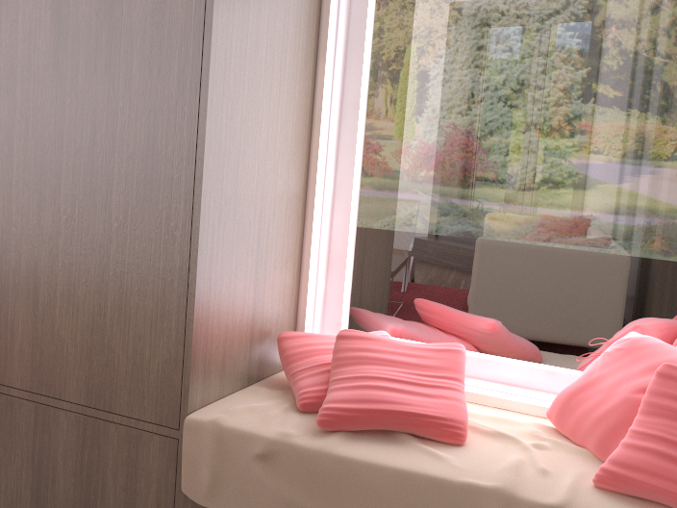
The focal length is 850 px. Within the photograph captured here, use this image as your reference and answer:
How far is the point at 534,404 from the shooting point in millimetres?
2446

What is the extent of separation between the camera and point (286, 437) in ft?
6.87

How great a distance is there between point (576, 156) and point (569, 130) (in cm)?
8

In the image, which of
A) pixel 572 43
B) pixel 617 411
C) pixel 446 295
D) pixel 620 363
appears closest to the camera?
pixel 617 411

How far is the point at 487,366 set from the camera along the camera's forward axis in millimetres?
2594

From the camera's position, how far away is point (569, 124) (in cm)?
245

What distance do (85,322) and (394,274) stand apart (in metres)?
0.96

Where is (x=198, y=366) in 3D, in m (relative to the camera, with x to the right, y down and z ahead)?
(-0.36, 0.29, 2.22)

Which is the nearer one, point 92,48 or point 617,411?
point 617,411

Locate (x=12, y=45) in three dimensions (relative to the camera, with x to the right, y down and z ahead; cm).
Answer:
(-90, -58, 234)

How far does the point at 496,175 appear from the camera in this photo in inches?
100

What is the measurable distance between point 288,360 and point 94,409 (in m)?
0.55

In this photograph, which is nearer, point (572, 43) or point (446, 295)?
point (572, 43)

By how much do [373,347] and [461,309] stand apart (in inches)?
15.7

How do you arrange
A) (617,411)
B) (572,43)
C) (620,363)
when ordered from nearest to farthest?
(617,411), (620,363), (572,43)

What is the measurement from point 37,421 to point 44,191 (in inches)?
25.7

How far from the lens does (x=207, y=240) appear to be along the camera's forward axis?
2181mm

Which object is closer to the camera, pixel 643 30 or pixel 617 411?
pixel 617 411

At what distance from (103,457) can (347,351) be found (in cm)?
73

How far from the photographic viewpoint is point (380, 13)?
2.65m

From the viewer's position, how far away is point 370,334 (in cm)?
242

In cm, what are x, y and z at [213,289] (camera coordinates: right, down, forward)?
(-33, 9, 224)

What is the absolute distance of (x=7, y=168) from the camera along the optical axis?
2383mm
